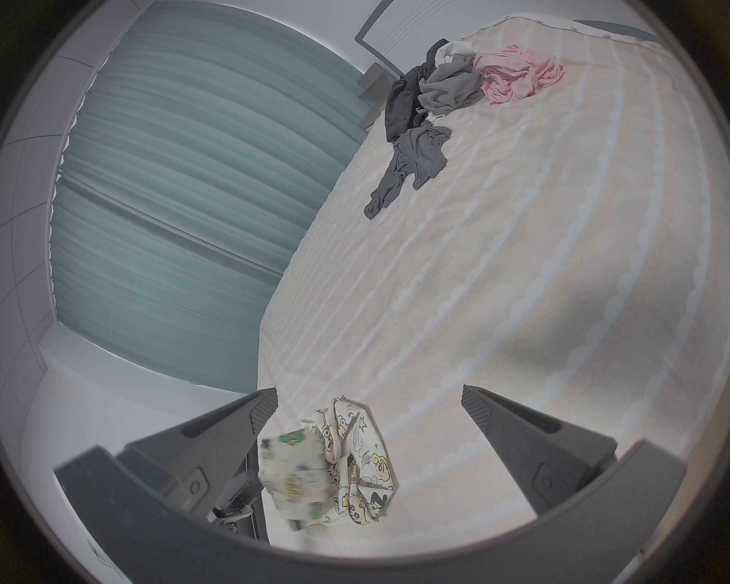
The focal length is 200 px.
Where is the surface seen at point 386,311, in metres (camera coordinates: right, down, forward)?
(0.041, 0.036, 0.347)

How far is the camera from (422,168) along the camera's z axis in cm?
38.3

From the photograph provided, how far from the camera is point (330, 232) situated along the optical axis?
0.79 meters

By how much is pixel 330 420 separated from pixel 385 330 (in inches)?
7.42

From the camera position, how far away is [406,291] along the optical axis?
0.33 meters

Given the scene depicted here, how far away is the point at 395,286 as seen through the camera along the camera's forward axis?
13.86 inches

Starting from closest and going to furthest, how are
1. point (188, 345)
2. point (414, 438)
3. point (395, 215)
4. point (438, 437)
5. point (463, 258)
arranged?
point (438, 437)
point (414, 438)
point (463, 258)
point (395, 215)
point (188, 345)

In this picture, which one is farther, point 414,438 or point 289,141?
point 289,141

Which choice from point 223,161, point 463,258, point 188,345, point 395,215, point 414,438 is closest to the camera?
point 414,438

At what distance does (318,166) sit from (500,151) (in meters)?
1.35

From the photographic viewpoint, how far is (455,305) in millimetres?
245

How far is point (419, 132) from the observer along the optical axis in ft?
1.29

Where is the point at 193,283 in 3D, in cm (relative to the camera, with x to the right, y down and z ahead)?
(-137.9, -6.8, 127.9)

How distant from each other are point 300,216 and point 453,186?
4.330ft

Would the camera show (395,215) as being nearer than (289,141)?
Yes

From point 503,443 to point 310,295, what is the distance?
2.246 ft

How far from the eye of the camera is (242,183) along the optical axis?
112.4 cm

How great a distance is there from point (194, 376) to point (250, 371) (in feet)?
2.10

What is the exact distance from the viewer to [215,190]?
106.8 cm

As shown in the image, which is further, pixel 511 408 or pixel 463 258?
pixel 463 258

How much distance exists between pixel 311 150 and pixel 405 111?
3.327 ft

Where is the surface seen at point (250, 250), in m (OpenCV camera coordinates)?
(-0.875, -0.320, 1.372)

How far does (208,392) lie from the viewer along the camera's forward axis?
1.68 m
